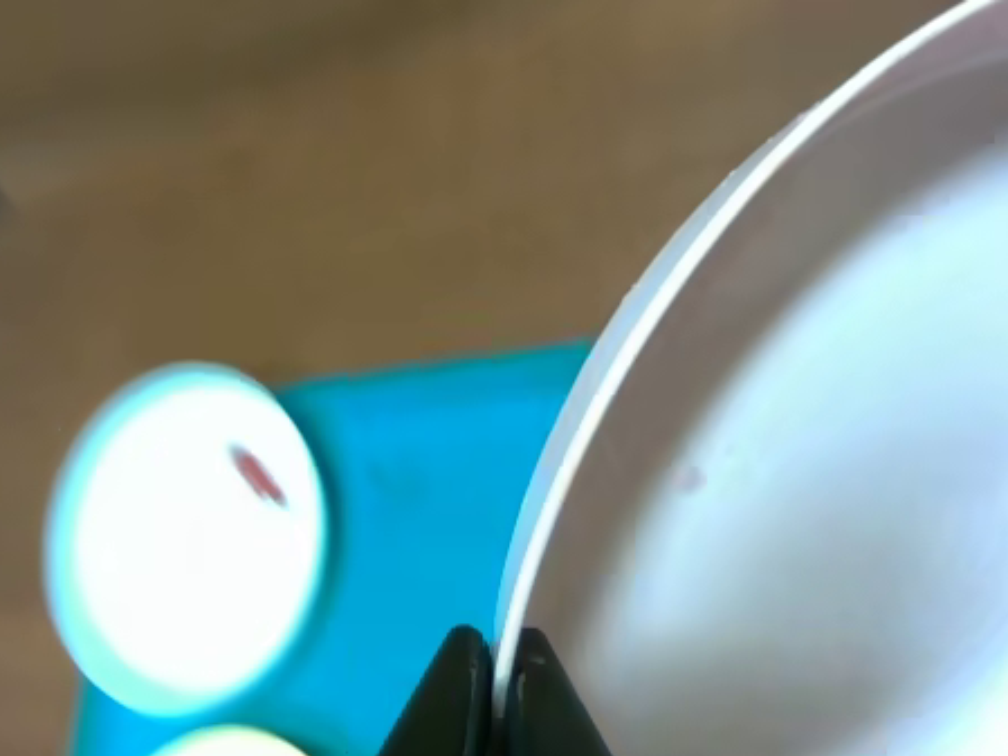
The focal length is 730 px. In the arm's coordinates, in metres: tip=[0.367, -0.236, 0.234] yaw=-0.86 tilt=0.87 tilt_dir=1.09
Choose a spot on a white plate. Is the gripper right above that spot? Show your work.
White plate: at (896, 449)
Where the gripper would land: (718, 663)
Error right in the image ≈ 0.055 m
Error up in the image ≈ 0.030 m
Image right, in the arm's axes = (cos(yaw), sin(yaw)) = (cos(-0.86), sin(-0.86)) = (0.652, -0.758)
Image up, in the arm's axes = (-sin(yaw), cos(yaw)) = (0.758, 0.652)
Move = error right * image right + error up * image up = 0.055 * (0.652, -0.758) + 0.030 * (0.758, 0.652) = (0.059, -0.022) m
Goal = tip + move = (0.367, -0.236) + (0.059, -0.022) = (0.426, -0.258) m
Distance to move = sqrt(0.059^2 + (-0.022)^2) = 0.063 m
Lined up (within 0.02 m)? 0.063 >= 0.02, so no
